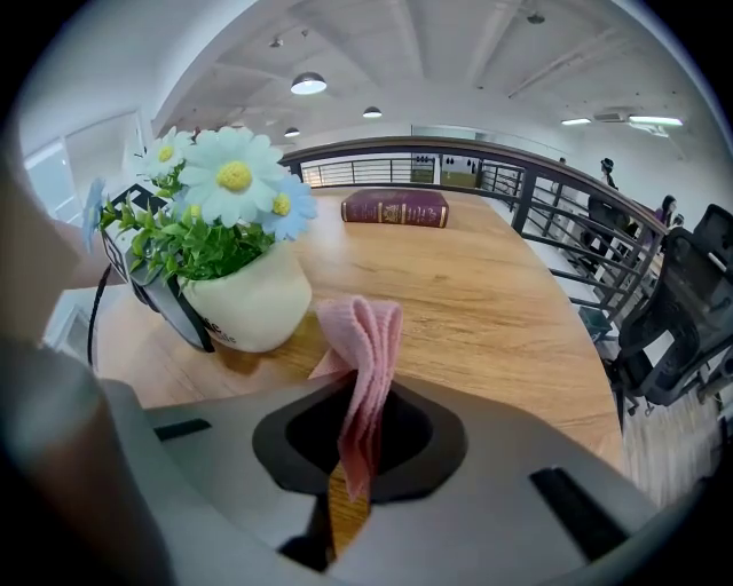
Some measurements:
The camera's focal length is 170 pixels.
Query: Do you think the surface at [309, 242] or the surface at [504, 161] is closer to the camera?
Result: The surface at [309, 242].
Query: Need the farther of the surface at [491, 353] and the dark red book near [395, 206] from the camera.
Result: The dark red book near [395, 206].
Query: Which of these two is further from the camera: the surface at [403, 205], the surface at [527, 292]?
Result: The surface at [403, 205].
